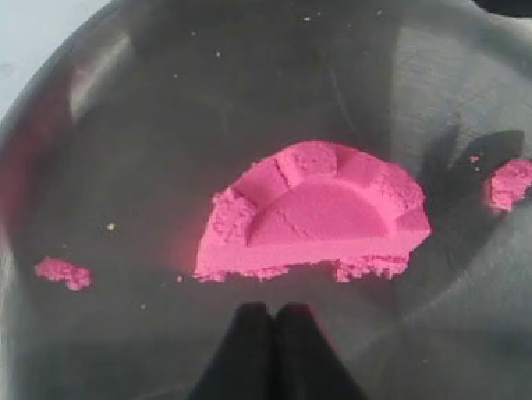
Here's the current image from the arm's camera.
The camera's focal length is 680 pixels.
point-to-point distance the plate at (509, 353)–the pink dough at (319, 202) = 8 cm
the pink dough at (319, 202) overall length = 6 cm
